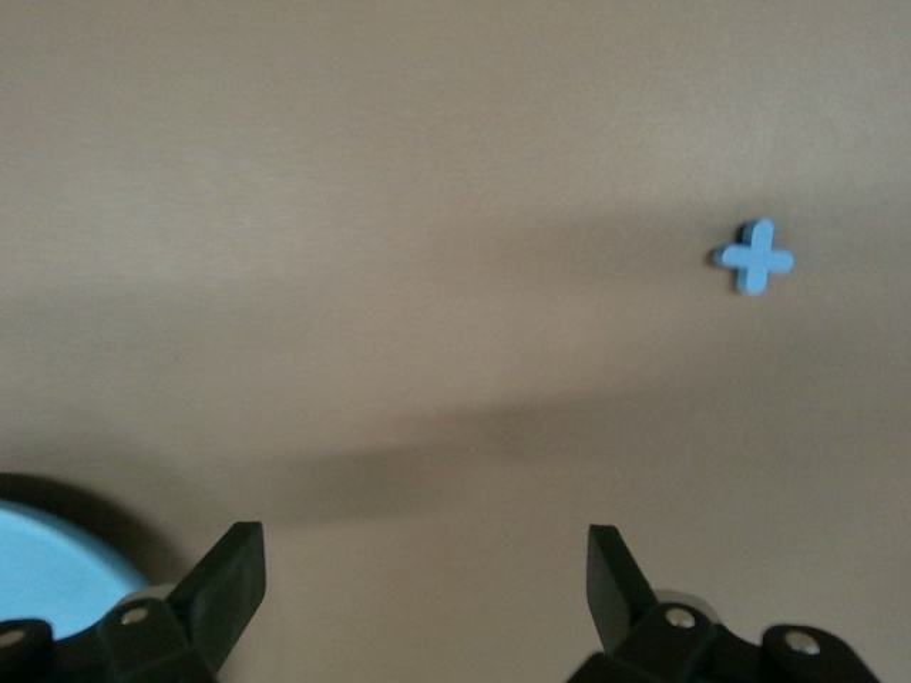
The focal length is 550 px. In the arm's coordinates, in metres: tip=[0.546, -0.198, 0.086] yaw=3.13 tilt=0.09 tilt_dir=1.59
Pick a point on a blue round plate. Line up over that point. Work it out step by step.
Blue round plate: at (61, 576)
Spot straight below the gripper: (436, 450)
Gap right in the image ≈ -0.180 m
Gap up in the image ≈ -0.060 m
Image right, in the arm's axes = (cos(yaw), sin(yaw)) = (cos(3.13), sin(3.13)) = (-1.000, 0.012)
Image up, in the arm's axes = (-sin(yaw), cos(yaw)) = (-0.012, -1.000)
Move = gap right × image right + gap up × image up = -0.180 × (-1.000, 0.012) + (-0.060) × (-0.012, -1.000) = (0.181, 0.058) m
Goal = tip + move = (0.546, -0.198) + (0.181, 0.058) = (0.727, -0.140) m
Length of the move = √(0.181² + 0.058²) = 0.190 m
Already lined up (within 0.02 m)? 0.190 ≥ 0.02, so no
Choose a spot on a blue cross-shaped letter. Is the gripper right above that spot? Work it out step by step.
Blue cross-shaped letter: at (755, 259)
Spot straight below the gripper: (436, 450)
Gap right in the image ≈ 0.135 m
Gap up in the image ≈ 0.084 m
Image right, in the arm's axes = (cos(yaw), sin(yaw)) = (cos(3.13), sin(3.13)) = (-1.000, 0.012)
Image up, in the arm's axes = (-sin(yaw), cos(yaw)) = (-0.012, -1.000)
Move = gap right × image right + gap up × image up = 0.135 × (-1.000, 0.012) + 0.084 × (-0.012, -1.000) = (-0.136, -0.082) m
Goal = tip + move = (0.546, -0.198) + (-0.136, -0.082) = (0.410, -0.280) m
Length of the move = √((-0.136)² + (-0.082)²) = 0.159 m
Lined up (within 0.02 m)? 0.159 ≥ 0.02, so no
